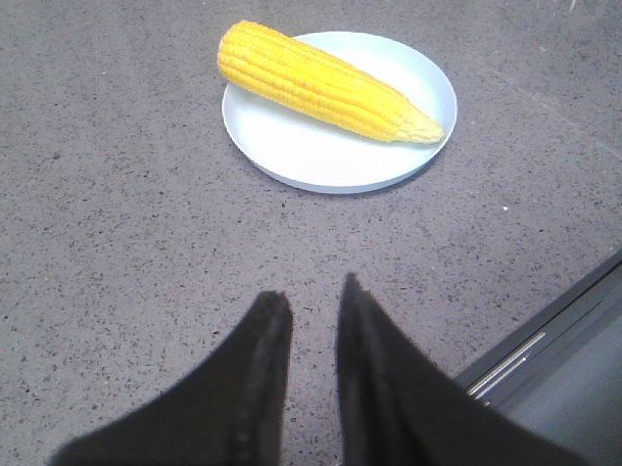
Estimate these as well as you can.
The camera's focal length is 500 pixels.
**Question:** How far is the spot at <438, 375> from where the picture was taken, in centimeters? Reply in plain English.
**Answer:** It's 8.2 centimetres away.

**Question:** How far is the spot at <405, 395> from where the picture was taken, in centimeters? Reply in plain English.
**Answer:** It's 7.4 centimetres away.

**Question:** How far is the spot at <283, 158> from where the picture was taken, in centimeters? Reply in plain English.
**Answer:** It's 37.2 centimetres away.

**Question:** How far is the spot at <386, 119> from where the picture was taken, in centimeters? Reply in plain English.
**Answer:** It's 35.9 centimetres away.

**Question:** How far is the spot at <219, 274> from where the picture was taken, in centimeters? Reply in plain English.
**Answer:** It's 32.2 centimetres away.

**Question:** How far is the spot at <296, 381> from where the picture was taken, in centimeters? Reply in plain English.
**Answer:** It's 28.1 centimetres away.

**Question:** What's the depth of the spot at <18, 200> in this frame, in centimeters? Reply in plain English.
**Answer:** Depth: 36.5 centimetres.

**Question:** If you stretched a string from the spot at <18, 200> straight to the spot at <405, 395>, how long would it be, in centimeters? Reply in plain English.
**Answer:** Somewhere around 37.0 centimetres.

